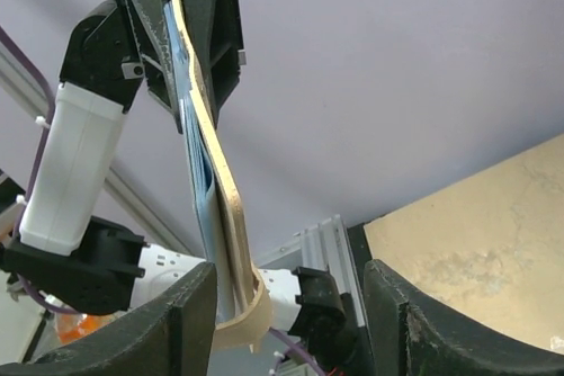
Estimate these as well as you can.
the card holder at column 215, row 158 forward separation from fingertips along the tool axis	27 mm
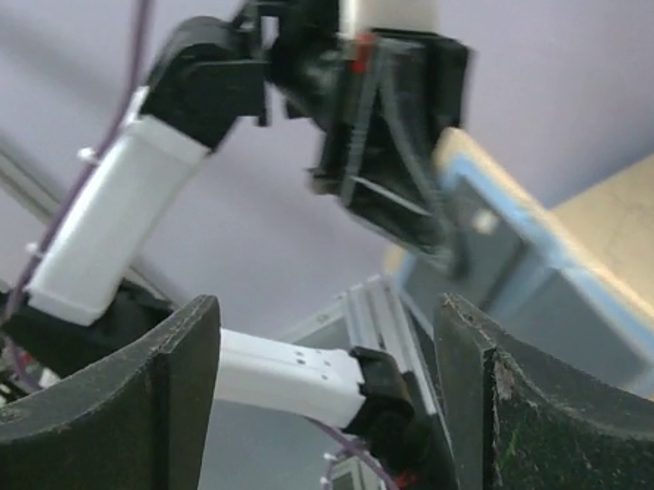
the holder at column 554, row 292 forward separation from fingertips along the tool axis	63 mm
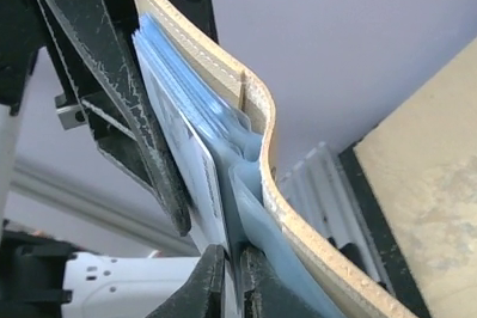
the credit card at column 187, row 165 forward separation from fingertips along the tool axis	15 mm
